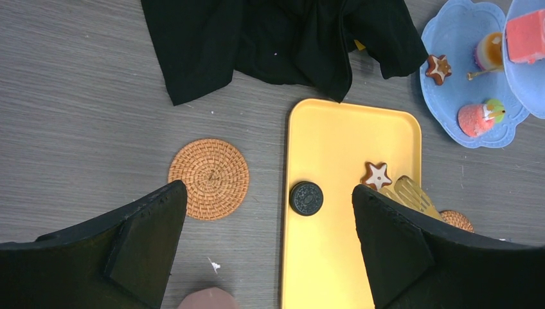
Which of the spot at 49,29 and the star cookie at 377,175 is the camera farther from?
the star cookie at 377,175
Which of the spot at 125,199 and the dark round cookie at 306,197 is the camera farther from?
the dark round cookie at 306,197
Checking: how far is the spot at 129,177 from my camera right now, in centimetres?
31.2 centimetres
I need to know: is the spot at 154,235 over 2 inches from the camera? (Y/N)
Y
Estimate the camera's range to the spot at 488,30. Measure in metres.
0.485 metres
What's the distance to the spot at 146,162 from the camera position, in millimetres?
319 millimetres
